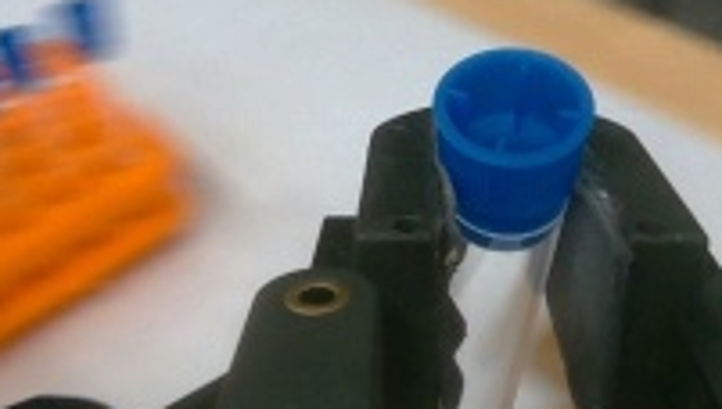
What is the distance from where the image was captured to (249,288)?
329 millimetres

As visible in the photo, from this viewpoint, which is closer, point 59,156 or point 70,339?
point 59,156

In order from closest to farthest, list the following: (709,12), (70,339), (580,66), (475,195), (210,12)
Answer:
(475,195) < (70,339) < (580,66) < (210,12) < (709,12)

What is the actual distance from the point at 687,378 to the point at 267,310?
0.042m

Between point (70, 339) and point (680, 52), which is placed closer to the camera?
point (70, 339)

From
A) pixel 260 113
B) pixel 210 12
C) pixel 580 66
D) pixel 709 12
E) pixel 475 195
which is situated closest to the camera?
pixel 475 195

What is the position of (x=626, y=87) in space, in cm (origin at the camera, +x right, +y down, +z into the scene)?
(14.9, -6.5, 42.4)

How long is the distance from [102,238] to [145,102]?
0.121 metres

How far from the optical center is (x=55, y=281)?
1.030ft

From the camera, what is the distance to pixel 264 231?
350 millimetres

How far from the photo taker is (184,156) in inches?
15.29

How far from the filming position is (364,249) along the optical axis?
0.252 feet

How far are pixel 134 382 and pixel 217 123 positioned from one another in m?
0.146

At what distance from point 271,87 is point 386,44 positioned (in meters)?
0.070

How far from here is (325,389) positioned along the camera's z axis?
0.201ft

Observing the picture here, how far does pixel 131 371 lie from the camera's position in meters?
0.308

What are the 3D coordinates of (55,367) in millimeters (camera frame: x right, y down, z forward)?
(-115, 61, 313)

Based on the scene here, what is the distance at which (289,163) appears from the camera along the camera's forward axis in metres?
0.378

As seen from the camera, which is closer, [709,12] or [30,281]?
[30,281]

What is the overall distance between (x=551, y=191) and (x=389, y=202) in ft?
0.055

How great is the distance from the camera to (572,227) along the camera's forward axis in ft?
0.285

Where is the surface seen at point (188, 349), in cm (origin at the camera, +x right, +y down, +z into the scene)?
(-6.6, 5.5, 31.2)

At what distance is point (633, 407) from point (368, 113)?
32.6 cm
